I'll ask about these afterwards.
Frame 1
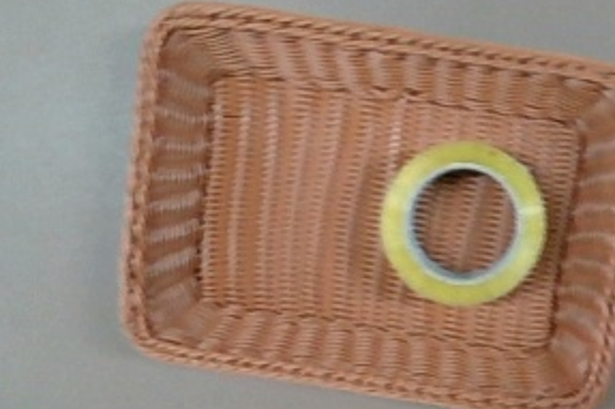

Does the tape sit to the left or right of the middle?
right

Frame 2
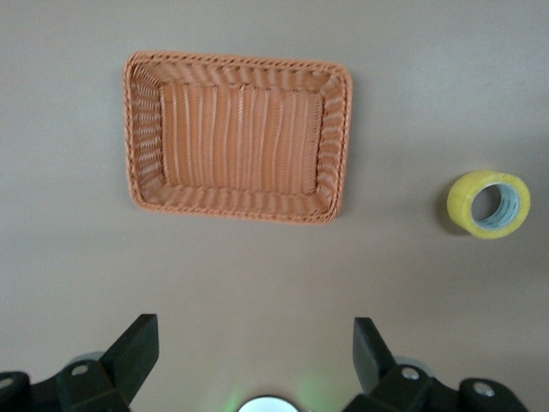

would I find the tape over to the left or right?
right

